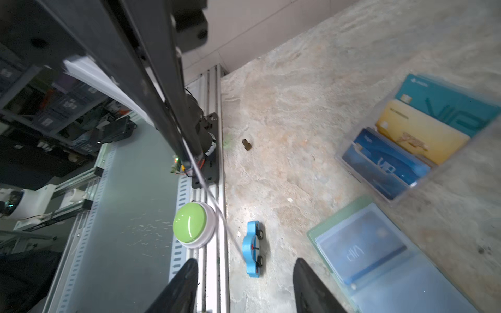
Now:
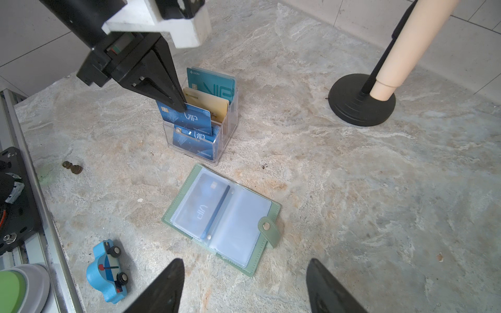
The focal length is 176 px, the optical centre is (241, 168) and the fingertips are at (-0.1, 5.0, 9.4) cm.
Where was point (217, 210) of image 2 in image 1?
[376, 266]
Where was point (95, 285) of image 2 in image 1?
[245, 257]
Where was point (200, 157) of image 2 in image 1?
[371, 186]
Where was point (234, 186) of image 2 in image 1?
[413, 250]
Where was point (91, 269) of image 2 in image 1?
[245, 242]
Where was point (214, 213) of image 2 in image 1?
[371, 266]
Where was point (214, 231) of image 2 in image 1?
[364, 285]
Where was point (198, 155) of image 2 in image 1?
[370, 183]
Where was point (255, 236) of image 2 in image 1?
out of view
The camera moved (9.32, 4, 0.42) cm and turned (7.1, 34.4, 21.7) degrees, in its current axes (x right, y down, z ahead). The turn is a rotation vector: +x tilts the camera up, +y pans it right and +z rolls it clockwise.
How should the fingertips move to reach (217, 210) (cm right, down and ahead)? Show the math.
Match in image 1: (376, 266)
Lens distortion: small
With the camera's turn undone = (376, 266) rotated by (-7.1, -34.4, -21.7) degrees = (278, 238)
Shift in x = 278 - 217 = 61 px
Pixels from centre = 278 - 241 = 37 px
Depth = (focal length × move right - pixels from centre × move ahead) / shift = (176 × 9.32 - 37 × 0.42) / 61 = (1640.32 - 15.54) / 61 = 1624.78 / 61 = 26.6 cm
Right of the camera ≈ -3.6 cm
Down from the camera ≈ 6.0 cm
Offset = (right, down, depth) - fingertips = (-3.6, 6.0, 26.6) - (-0.1, 5.0, 9.4) = (-3.5, 1.0, 17.2) cm
If I closed now, would that point be between the fingertips? no
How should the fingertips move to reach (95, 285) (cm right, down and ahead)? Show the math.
Match in image 1: (245, 257)
Lens distortion: small
With the camera's turn undone = (245, 257) rotated by (-7.1, -34.4, -21.7) degrees = (174, 313)
Shift in x = 174 - 95 = 79 px
Pixels from centre = 174 - 241 = -67 px
Depth = (focal length × move right - pixels from centre × move ahead) / shift = (176 × 9.32 - (-67) × 0.42) / 79 = (1640.32 - (-28.14)) / 79 = 1668.46 / 79 = 21.1 cm
Right of the camera ≈ -17.5 cm
Down from the camera ≈ 13.1 cm
Offset = (right, down, depth) - fingertips = (-17.5, 13.1, 21.1) - (-0.1, 5.0, 9.4) = (-17.4, 8.1, 11.7) cm
If I closed now, would that point be between the fingertips? no
